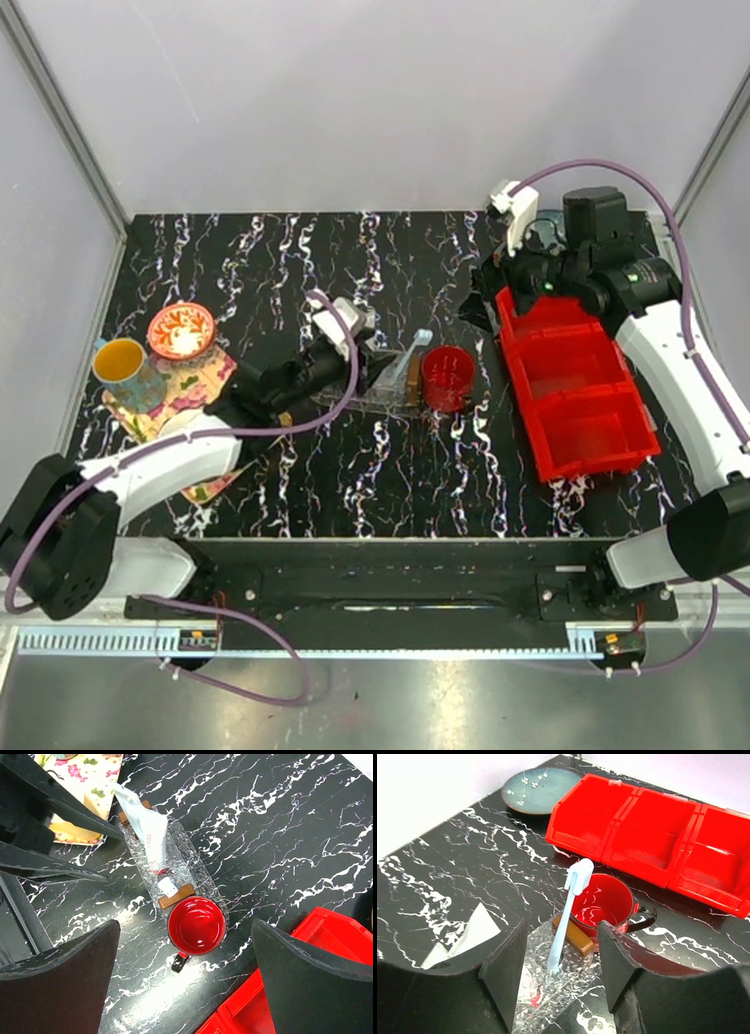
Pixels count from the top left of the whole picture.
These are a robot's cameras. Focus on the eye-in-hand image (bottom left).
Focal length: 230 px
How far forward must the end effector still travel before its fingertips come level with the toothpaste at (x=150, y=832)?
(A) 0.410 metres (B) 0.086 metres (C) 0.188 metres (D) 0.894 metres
(C) 0.188 metres
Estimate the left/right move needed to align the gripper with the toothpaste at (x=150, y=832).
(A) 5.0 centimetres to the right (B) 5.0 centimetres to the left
(B) 5.0 centimetres to the left
